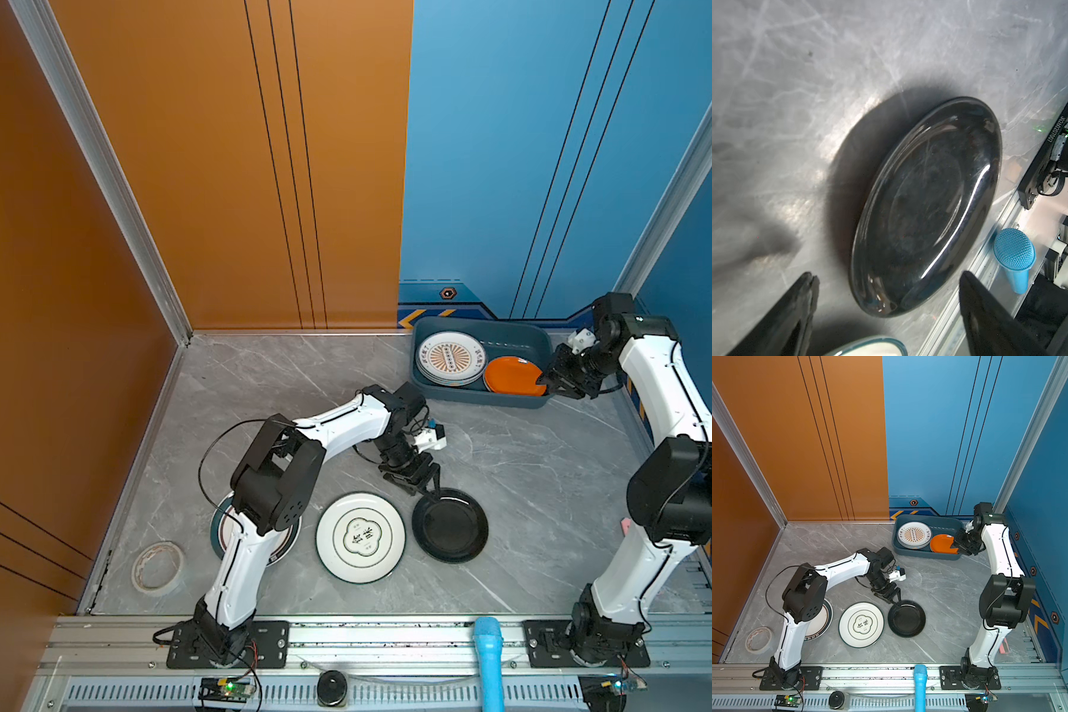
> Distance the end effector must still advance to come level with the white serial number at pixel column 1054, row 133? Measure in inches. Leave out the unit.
8.9
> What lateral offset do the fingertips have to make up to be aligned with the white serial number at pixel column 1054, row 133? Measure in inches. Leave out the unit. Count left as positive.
-9.6
